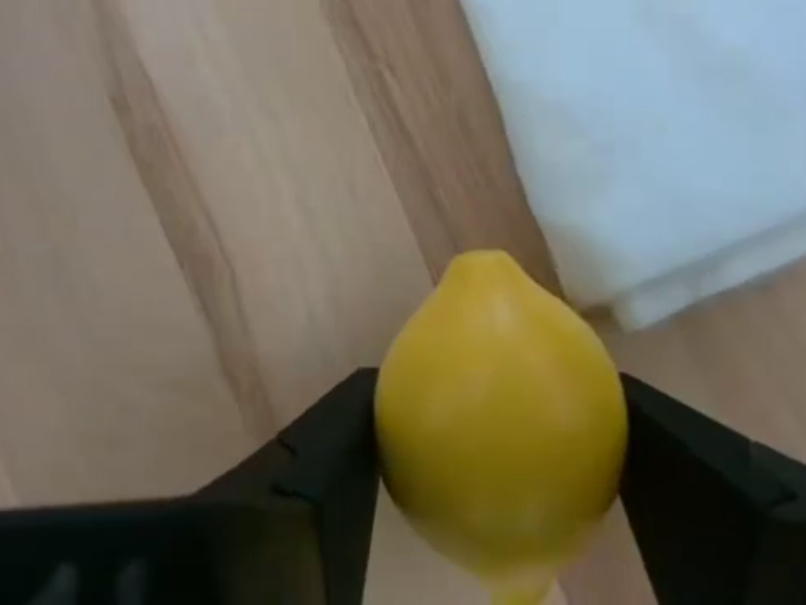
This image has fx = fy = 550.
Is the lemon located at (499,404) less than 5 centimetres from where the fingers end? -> yes
